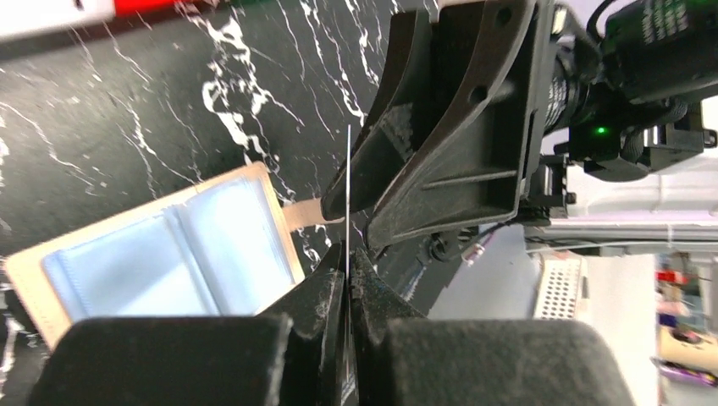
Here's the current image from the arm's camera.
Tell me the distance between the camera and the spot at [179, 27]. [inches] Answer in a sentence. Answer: The distance from the camera to the spot at [179, 27] is 9.4 inches.
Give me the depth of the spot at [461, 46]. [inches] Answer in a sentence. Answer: Measured from the camera, the spot at [461, 46] is 7.3 inches away.
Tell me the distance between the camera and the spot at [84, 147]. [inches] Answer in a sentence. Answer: The estimated depth of the spot at [84, 147] from the camera is 7.7 inches.
